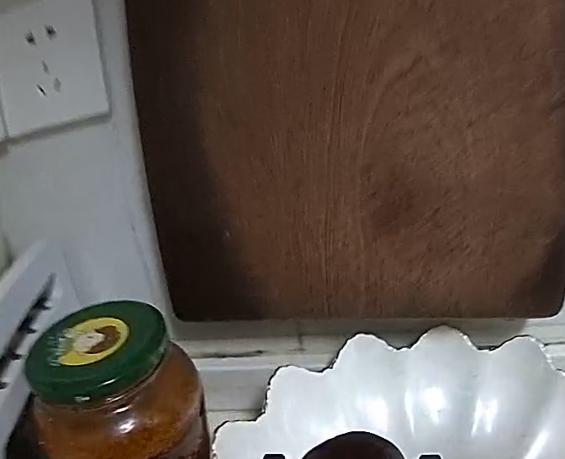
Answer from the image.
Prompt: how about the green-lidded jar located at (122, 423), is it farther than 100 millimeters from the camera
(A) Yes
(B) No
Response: (A) Yes

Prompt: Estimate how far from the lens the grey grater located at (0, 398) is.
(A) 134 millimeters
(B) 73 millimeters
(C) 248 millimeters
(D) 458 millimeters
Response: (C) 248 millimeters

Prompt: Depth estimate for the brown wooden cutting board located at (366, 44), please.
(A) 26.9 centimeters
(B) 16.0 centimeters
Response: (A) 26.9 centimeters

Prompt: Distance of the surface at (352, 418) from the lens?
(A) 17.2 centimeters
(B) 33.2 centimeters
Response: (B) 33.2 centimeters

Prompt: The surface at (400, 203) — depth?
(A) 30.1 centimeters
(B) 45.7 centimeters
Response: (A) 30.1 centimeters

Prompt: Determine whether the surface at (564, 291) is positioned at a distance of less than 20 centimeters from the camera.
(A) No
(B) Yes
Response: (A) No

